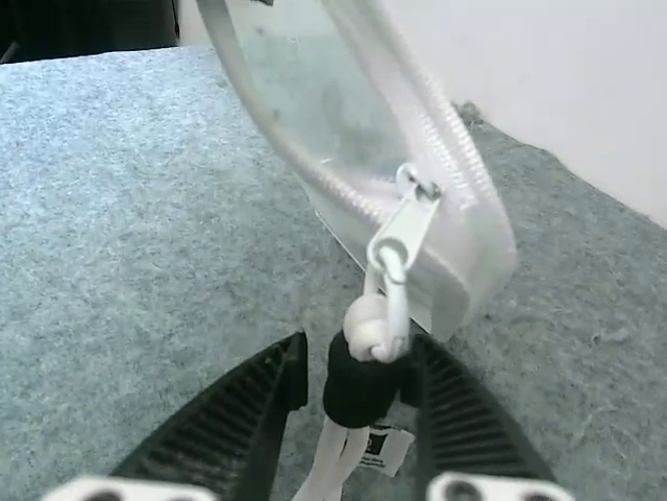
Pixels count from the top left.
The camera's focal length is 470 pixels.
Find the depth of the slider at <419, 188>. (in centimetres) 12.7 cm
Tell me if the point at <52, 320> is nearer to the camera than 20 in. yes
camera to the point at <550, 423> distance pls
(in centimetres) 24.9 cm
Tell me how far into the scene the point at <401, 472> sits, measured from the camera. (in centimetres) 22.0 cm
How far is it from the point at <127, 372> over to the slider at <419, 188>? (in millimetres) 187 mm
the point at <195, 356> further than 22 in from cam no
